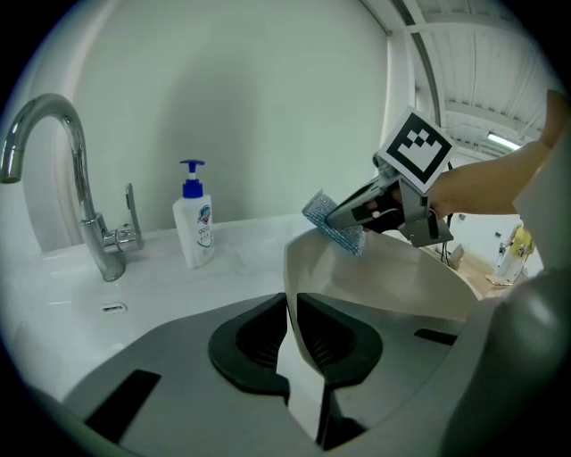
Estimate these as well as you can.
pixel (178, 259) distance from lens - 0.207 m
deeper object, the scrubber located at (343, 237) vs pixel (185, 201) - the scrubber located at (343, 237)
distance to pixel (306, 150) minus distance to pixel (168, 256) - 0.273 m
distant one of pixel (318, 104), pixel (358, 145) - pixel (358, 145)
